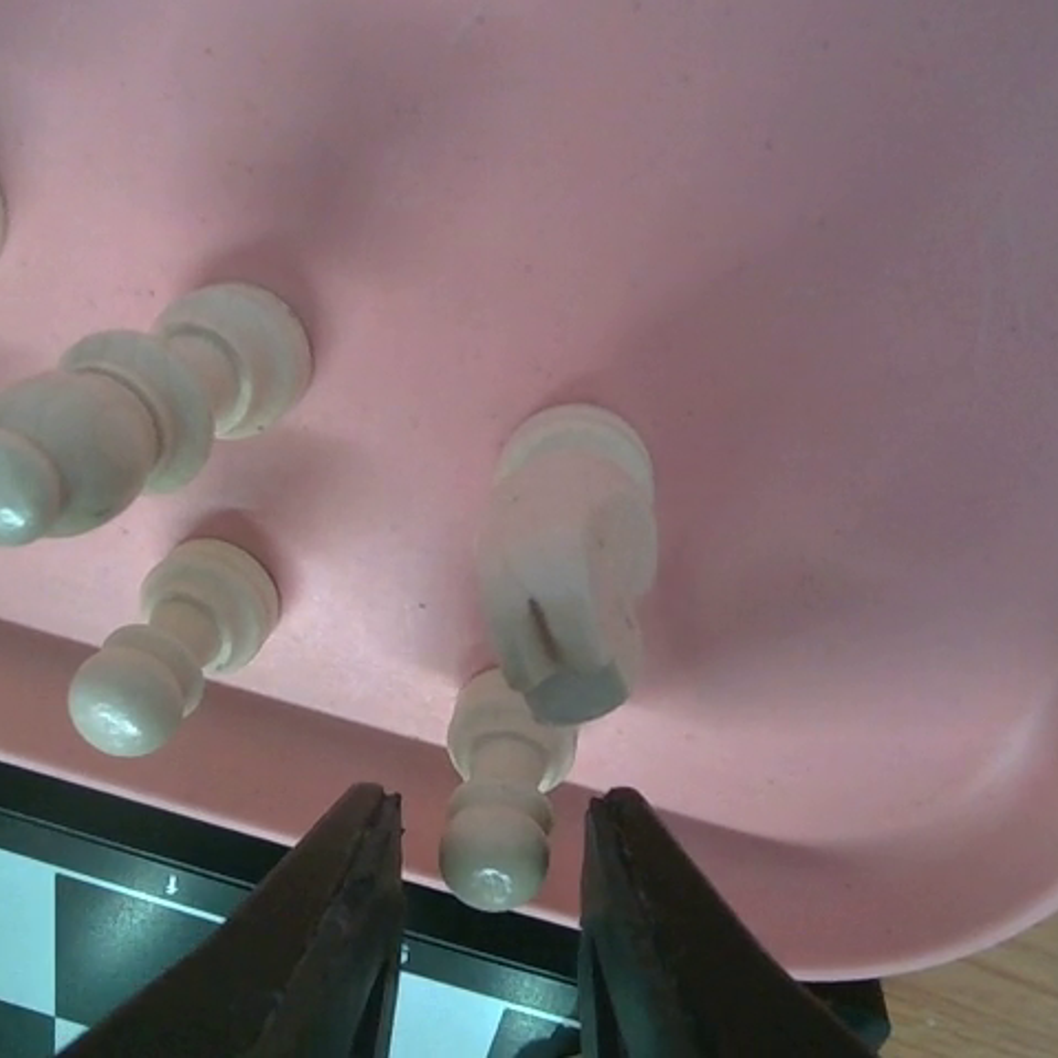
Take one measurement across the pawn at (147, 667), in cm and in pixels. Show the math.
Real size ≈ 2.8 cm
Endpoints: (82, 734), (256, 559)
Size in pixels = sqrt((256 - 82)^2 + (734 - 559)^2) = 247 px
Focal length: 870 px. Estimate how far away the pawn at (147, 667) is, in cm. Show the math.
Distance from the camera = focal length * real size / size in pixels = 870 * 2.8 / 247 = 9.9 cm
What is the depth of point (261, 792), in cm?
11.0
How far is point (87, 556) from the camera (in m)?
0.110
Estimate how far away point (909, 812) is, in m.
0.107
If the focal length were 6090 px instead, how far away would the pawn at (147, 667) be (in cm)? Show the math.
Distance from the camera = focal length * real size / size in pixels = 6090 * 2.8 / 247 = 69.0 cm
